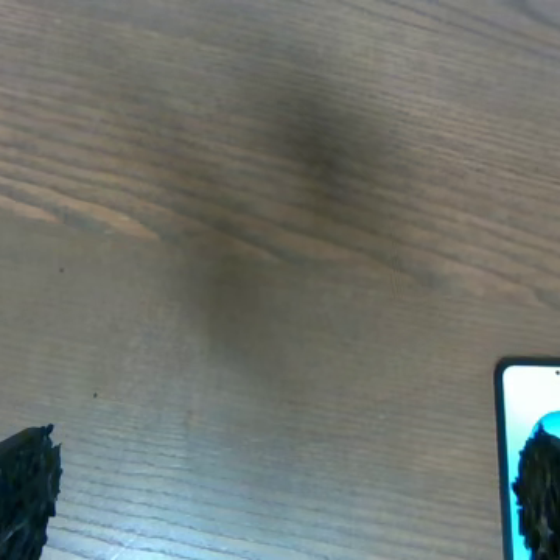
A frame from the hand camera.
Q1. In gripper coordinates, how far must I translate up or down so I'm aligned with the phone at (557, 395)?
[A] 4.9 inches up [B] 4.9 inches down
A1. B

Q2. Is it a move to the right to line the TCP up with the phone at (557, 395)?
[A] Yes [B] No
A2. A

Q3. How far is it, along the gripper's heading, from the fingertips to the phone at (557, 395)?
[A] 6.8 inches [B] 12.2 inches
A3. A

